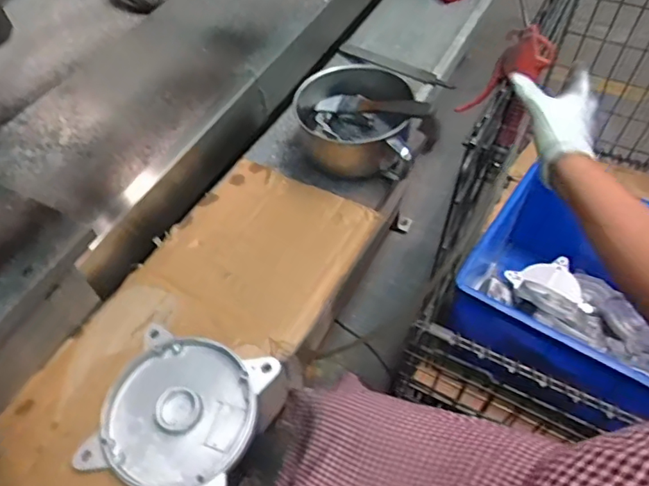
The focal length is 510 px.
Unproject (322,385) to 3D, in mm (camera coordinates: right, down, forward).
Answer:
(-5, 369, 1325)

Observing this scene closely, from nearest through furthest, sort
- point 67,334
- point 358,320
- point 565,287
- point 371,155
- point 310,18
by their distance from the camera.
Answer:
point 67,334 < point 371,155 < point 310,18 < point 565,287 < point 358,320

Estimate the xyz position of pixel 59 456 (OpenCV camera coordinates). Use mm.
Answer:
(-243, 196, 461)

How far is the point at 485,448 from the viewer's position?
552 mm

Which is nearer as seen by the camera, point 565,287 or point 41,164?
point 41,164

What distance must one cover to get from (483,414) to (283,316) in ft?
2.196

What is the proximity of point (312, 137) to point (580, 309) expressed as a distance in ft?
2.873

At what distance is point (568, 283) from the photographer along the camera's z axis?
4.055 ft

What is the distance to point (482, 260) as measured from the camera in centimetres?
127.6

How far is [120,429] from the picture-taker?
471mm

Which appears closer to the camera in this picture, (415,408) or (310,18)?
(415,408)

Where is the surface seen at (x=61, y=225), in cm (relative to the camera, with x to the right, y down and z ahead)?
(-26.3, -1.8, 50.4)

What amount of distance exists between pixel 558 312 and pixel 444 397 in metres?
0.299

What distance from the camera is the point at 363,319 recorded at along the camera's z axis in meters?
1.424

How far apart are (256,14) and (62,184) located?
0.401m

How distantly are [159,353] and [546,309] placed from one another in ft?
2.783

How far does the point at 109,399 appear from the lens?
469 millimetres

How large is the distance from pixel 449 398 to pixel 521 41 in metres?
0.714

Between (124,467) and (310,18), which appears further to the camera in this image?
(310,18)

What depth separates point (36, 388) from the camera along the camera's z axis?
0.499 m

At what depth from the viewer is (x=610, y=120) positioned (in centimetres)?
158.7

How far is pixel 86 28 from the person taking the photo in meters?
1.001

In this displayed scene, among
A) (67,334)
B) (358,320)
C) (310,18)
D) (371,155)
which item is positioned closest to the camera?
(67,334)
